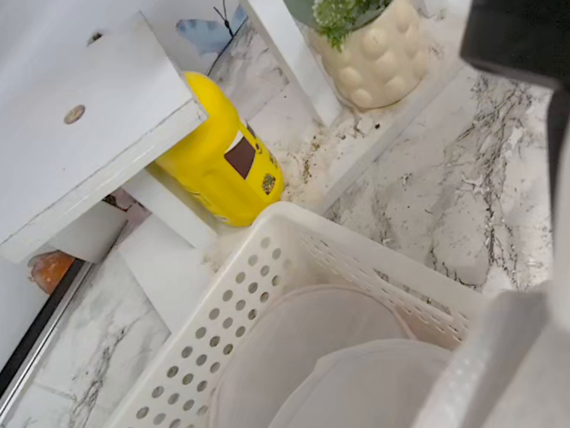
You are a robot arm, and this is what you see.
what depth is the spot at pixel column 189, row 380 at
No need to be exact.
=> 38 cm.
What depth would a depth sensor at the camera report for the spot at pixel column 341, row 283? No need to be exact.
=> 42 cm.
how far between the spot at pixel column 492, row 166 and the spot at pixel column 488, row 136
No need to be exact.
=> 3 cm.
